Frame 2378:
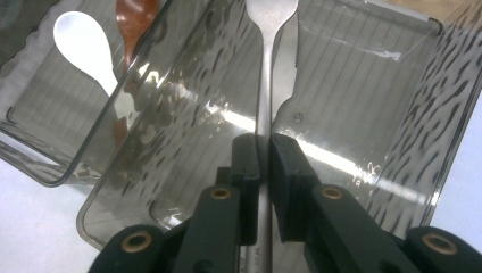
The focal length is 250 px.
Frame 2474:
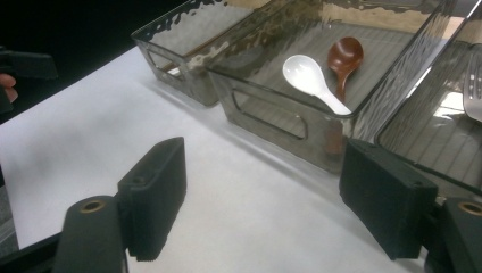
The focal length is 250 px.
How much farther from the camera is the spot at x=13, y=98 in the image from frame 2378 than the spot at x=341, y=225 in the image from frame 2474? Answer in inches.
1.8
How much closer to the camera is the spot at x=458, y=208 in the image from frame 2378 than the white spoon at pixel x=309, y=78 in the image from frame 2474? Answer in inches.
4.3
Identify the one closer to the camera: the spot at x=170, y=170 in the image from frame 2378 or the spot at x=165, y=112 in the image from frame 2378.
spot at x=165, y=112 in the image from frame 2378
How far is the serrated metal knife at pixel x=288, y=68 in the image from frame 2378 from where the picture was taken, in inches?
8.4
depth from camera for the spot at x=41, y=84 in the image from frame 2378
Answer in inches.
9.4
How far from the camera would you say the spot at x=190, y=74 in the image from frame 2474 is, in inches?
11.4
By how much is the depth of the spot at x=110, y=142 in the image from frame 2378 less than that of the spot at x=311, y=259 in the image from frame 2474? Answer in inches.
1.0
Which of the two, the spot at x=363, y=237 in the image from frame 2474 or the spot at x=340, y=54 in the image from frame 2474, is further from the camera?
spot at x=340, y=54 in the image from frame 2474
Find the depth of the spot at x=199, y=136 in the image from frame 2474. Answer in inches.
11.6
